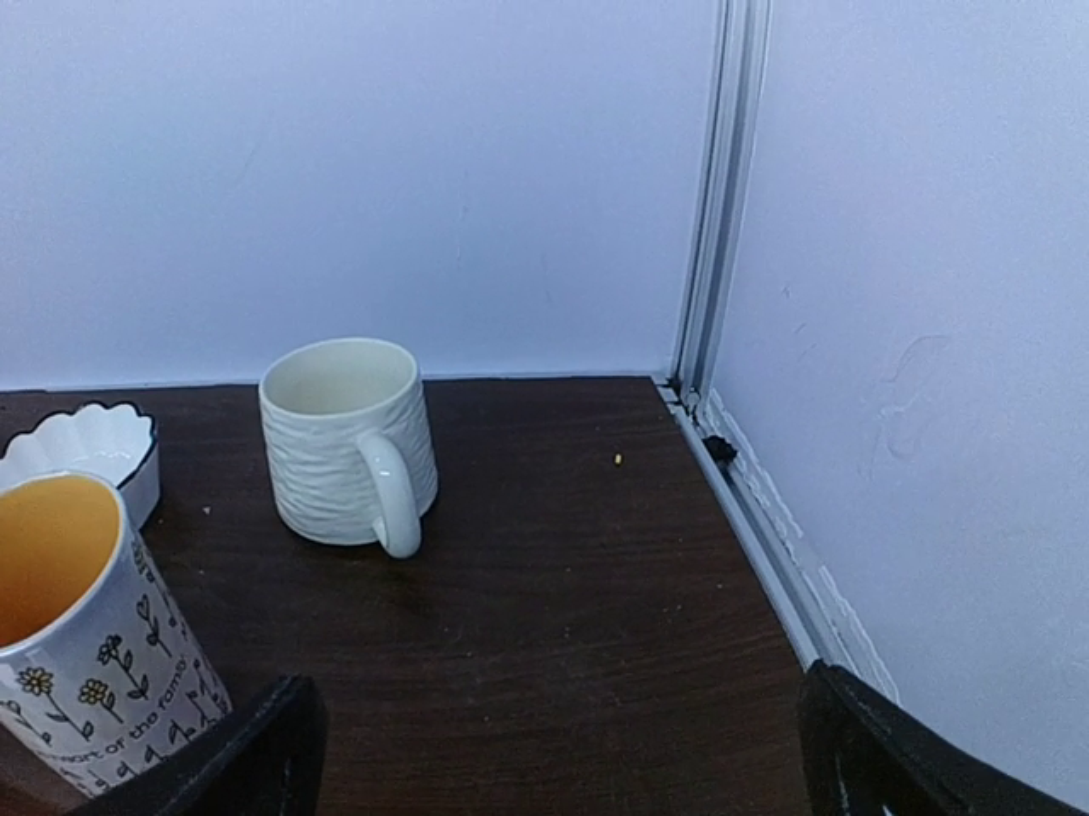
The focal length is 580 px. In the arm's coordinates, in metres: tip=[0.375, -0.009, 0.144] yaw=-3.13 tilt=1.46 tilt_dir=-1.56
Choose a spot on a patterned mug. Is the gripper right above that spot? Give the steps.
Patterned mug: at (111, 684)
Spot straight below the gripper: below the picture
Offset right in the picture ≈ -0.134 m
Offset up in the picture ≈ 0.014 m
Picture right, in the arm's axes = (cos(yaw), sin(yaw)) = (cos(-3.13), sin(-3.13)) = (-1.000, -0.012)
Picture up, in the arm's axes = (-sin(yaw), cos(yaw)) = (0.012, -1.000)
Move = offset right · picture right + offset up · picture up = -0.134 · (-1.000, -0.012) + 0.014 · (0.012, -1.000) = (0.134, -0.012) m
New position = tip + move = (0.375, -0.009) + (0.134, -0.012) = (0.509, -0.021) m
Length of the move = √(0.134² + (-0.012)²) = 0.135 m
Lined up (within 0.02 m)? 0.135 ≥ 0.02, so no
